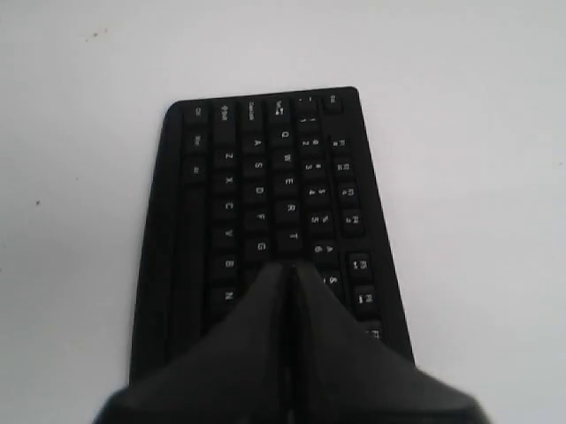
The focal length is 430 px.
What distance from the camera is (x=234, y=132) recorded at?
0.293m

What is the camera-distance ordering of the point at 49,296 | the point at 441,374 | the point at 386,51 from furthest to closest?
the point at 386,51, the point at 49,296, the point at 441,374

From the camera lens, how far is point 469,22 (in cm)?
37.1

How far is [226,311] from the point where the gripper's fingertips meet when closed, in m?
0.120

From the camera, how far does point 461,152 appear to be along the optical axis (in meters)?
0.308

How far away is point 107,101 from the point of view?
1.095 feet

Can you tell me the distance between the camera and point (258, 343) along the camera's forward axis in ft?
0.243

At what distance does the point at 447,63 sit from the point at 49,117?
0.309 m

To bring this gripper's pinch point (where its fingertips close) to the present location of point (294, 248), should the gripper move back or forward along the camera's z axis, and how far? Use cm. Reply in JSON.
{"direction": "forward", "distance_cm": 12.9}

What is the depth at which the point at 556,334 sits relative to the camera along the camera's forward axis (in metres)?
0.246

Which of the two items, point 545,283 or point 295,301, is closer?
point 295,301

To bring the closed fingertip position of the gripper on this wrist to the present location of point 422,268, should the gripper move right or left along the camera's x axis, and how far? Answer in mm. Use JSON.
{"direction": "right", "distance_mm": 83}

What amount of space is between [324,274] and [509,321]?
4.35 inches

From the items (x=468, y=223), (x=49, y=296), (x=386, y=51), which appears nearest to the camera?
(x=49, y=296)

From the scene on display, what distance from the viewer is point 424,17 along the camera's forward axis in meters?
0.376

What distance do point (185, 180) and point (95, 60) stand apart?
0.513ft

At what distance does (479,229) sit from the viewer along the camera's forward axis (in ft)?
0.913

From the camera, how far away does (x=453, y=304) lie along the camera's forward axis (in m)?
0.255

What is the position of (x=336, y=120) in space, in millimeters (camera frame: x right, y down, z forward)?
(37, -50, 299)

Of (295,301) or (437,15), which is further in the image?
(437,15)

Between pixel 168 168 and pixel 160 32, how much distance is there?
0.150 metres

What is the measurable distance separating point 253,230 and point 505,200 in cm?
16.7

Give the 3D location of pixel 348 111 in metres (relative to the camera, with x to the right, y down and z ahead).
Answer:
(0.045, -0.057, 0.302)

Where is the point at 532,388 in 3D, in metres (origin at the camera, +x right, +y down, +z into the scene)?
(0.132, 0.103, 0.232)

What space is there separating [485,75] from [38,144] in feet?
1.112

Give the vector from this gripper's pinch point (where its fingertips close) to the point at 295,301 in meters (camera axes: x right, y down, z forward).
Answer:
(0.001, -0.010, -0.025)

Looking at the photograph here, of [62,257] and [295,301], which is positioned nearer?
[295,301]
